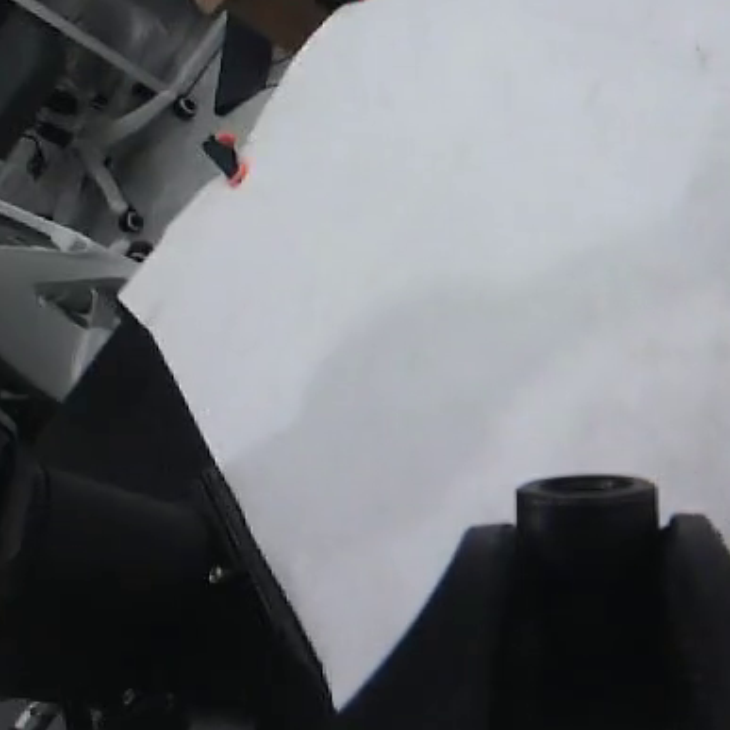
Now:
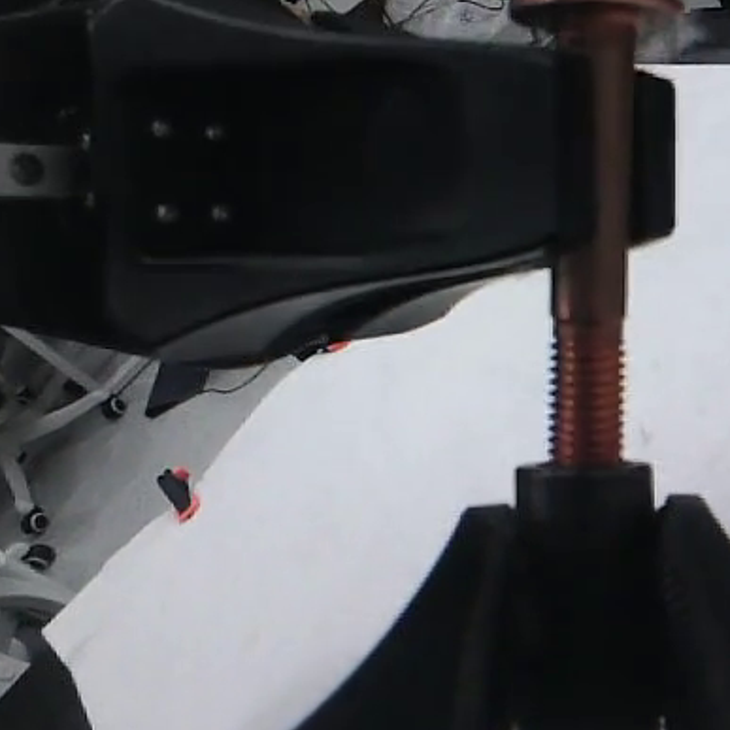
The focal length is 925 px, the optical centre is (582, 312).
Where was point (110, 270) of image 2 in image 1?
moved
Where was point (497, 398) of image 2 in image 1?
[536, 31]
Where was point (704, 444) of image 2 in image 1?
out of view
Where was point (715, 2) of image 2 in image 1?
out of view
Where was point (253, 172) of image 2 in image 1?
moved
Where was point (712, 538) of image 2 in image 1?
on the gripper
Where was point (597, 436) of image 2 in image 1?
moved
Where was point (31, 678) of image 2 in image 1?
[116, 341]
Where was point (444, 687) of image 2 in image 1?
on the gripper
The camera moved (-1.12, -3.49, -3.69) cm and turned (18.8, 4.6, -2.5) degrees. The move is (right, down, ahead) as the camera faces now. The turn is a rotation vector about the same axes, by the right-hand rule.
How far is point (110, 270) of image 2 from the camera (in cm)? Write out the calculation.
Match in image 1: it moved, so can't triangulate
Depth by eye ≈ 12.4 cm
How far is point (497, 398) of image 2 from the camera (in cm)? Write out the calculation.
Match in image 1: (536, 31)
Lens distortion: small
With the camera's turn undone = (536, 31) rotated by (-18.8, -4.6, 2.5) degrees = (469, 339)
Shift in y = 339 − 398 = -59 px
Pixels from centre = 339 − 312 = 27 px
Depth = (focal length × move down − pixels from centre × move ahead) / shift = (925 × (-3.49) − 27 × (-3.69)) / (-59) = (-3228.25 − (-99.63)) / (-59) = -3128.62 / (-59) = 53.0 cm
